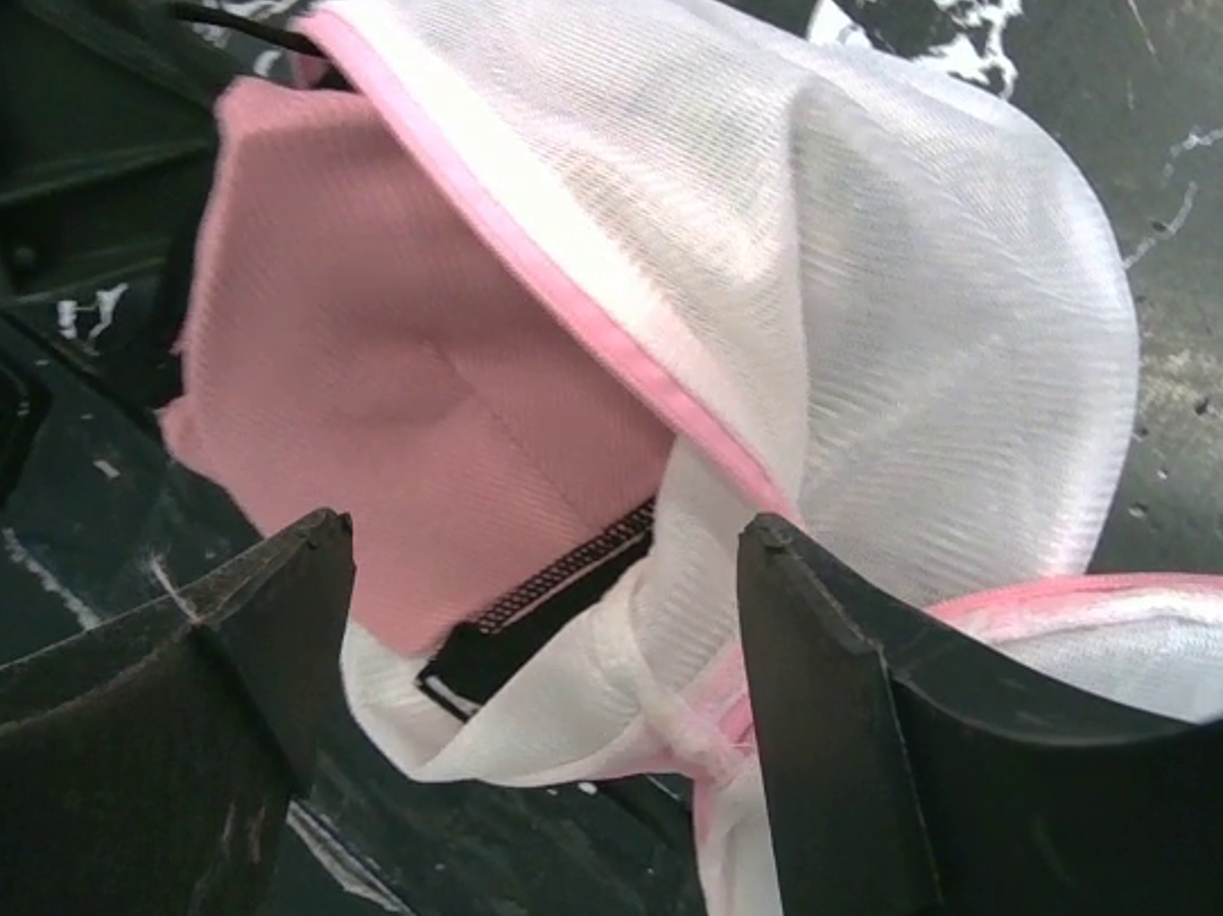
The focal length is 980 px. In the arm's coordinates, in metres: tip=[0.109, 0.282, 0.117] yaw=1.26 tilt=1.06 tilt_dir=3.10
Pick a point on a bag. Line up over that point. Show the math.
Bag: at (663, 274)
Going straight down, the gripper lands at: (640, 535)
Offset right in the image ≈ 0.017 m
Offset up in the image ≈ 0.041 m
Image right, in the arm's axes = (cos(yaw), sin(yaw)) = (cos(1.26), sin(1.26)) = (0.306, 0.952)
Image up, in the arm's axes = (-sin(yaw), cos(yaw)) = (-0.952, 0.306)
Move = offset right × image right + offset up × image up = 0.017 × (0.306, 0.952) + 0.041 × (-0.952, 0.306) = (-0.034, 0.029) m
New position = tip + move = (0.109, 0.282) + (-0.034, 0.029) = (0.075, 0.311) m
Distance to move = √((-0.034)² + 0.029²) = 0.045 m
Already lined up (within 0.02 m)? 0.045 ≥ 0.02, so no
